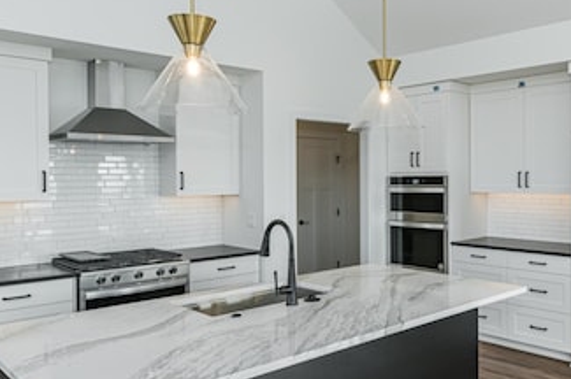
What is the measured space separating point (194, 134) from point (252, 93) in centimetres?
63

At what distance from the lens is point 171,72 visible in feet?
8.60

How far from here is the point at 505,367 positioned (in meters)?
4.49

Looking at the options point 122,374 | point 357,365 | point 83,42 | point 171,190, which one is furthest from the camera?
point 171,190

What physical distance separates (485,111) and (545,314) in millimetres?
1998

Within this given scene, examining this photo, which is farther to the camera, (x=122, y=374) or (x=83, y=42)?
(x=83, y=42)

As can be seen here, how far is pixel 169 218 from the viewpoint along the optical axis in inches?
207

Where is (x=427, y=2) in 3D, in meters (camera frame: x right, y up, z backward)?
(1.23, 1.62, -4.86)

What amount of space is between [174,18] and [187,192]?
260 centimetres

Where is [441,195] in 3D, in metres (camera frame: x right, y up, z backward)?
(1.51, -0.06, -5.42)

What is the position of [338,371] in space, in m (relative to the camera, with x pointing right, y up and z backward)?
(0.25, -0.82, -2.65)

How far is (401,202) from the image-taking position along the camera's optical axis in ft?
19.2

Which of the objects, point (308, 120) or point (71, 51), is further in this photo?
point (308, 120)

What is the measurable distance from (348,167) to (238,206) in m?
1.26

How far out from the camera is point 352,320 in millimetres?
2549

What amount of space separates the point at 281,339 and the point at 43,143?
2.77 metres

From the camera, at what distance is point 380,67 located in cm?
309

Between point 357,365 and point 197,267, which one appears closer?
point 357,365

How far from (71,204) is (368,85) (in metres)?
2.92

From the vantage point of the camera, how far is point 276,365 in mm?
2068

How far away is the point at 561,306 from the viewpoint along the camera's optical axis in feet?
14.8

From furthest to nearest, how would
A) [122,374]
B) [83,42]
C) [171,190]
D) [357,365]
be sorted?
[171,190]
[83,42]
[357,365]
[122,374]

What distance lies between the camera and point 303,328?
8.01 ft
